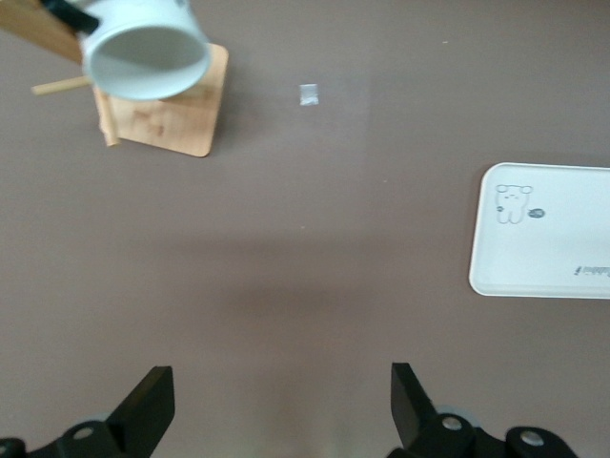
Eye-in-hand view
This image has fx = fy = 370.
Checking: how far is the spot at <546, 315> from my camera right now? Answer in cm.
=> 63.6
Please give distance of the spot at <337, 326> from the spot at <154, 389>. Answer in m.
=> 0.511
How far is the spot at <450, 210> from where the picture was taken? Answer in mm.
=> 592
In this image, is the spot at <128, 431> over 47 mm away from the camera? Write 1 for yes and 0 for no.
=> 1
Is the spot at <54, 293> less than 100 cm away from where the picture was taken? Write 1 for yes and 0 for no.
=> 1
